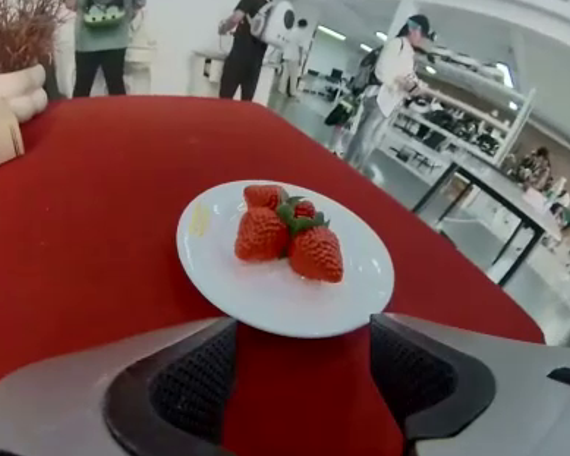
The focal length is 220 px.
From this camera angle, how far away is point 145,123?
0.891ft

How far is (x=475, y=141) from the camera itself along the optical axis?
206.7 centimetres

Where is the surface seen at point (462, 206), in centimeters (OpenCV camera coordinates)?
(233.2, -25.5, 242.8)

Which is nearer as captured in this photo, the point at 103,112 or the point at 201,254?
the point at 201,254

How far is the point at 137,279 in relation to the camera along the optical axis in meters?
0.12

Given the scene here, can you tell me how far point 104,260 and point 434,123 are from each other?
134.62 inches

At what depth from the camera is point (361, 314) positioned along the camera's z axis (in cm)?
12.0

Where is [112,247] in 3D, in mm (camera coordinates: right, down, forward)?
(-110, 14, 124)

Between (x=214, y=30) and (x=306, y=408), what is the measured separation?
10.676 feet

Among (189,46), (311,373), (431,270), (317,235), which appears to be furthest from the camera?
(189,46)

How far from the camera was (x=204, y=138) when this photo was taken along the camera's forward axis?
0.903ft

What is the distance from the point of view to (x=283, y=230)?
134 mm

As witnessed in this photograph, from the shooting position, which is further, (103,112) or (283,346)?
(103,112)

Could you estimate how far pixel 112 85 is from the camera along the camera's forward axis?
1365 mm

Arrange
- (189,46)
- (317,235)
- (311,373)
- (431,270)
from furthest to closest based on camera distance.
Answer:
1. (189,46)
2. (431,270)
3. (317,235)
4. (311,373)

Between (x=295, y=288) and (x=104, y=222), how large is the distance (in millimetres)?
139

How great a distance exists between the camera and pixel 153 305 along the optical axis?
0.11 m

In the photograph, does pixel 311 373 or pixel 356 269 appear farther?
pixel 356 269

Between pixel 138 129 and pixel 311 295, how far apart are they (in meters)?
0.30

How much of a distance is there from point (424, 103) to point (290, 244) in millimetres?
3528

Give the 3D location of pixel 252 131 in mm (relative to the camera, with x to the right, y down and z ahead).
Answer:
(-52, -152, 332)

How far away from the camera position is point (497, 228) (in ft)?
6.92

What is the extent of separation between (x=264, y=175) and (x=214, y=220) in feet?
0.35
